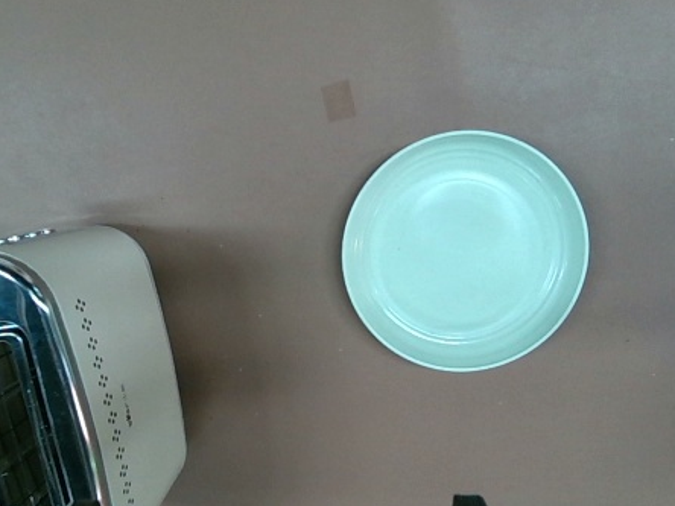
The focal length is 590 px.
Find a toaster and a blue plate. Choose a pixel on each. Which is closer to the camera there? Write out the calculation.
Toaster: pixel (32, 330), depth ≈ 34.8 cm
Blue plate: pixel (464, 243), depth ≈ 49.6 cm
Compare the depths: 34.8 < 49.6
Closer to the camera: toaster
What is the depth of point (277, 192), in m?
0.504
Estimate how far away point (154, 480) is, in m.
0.458
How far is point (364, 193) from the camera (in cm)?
48.1
